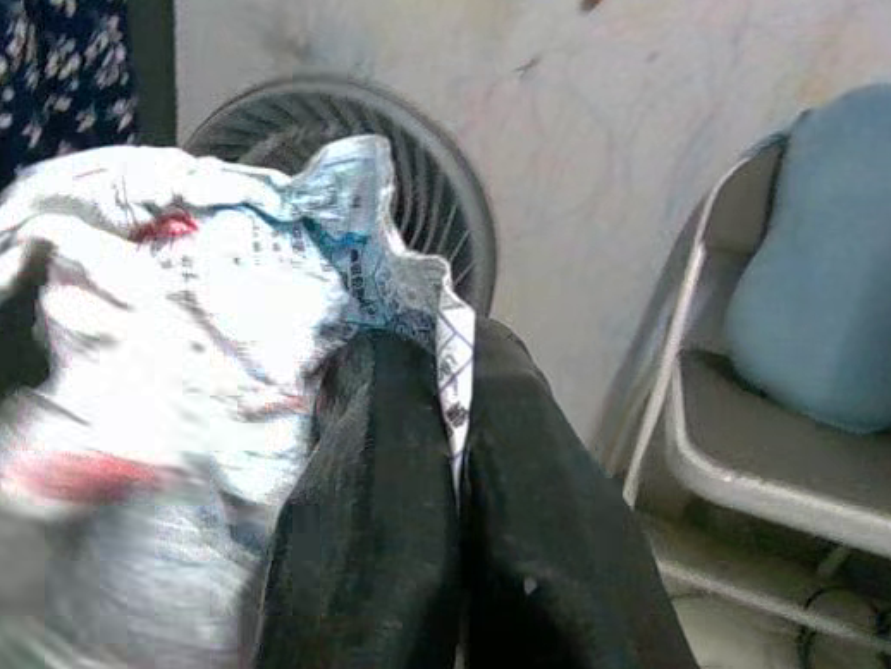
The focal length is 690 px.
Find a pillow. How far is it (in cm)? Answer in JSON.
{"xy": [828, 305], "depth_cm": 88.0}
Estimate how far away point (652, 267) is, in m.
1.08
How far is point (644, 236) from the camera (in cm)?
107.0
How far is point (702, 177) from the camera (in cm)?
101.4
